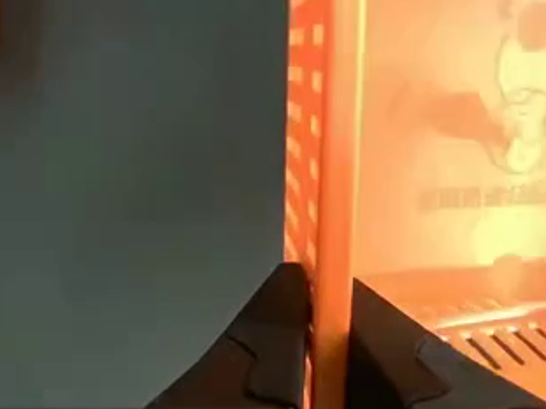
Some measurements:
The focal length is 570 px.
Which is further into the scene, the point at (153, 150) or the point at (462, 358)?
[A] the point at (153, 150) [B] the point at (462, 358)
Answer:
A
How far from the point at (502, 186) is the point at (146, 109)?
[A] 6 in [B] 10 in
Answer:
A
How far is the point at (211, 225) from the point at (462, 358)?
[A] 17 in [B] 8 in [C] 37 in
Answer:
B
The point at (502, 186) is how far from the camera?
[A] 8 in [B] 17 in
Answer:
A
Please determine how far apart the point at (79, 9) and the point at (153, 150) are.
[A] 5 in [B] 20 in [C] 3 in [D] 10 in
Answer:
C
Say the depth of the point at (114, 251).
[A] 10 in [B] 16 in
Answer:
A
